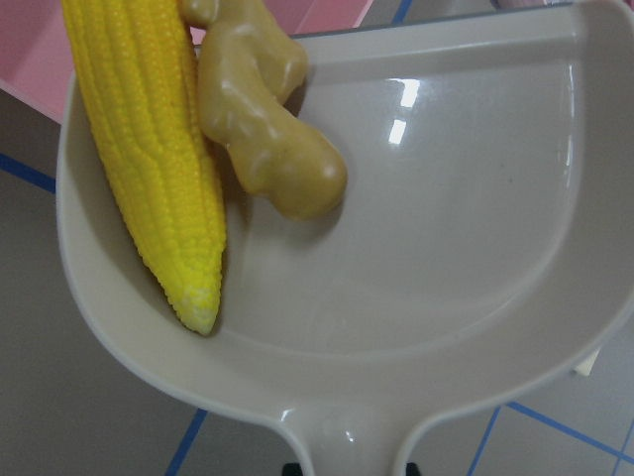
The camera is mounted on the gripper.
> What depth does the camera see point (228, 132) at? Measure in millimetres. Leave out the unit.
169
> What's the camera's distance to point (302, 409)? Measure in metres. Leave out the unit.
0.160
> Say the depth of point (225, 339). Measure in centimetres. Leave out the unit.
19.3
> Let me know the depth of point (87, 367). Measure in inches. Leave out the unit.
14.3
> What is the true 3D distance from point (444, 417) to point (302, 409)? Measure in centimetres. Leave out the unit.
4.8
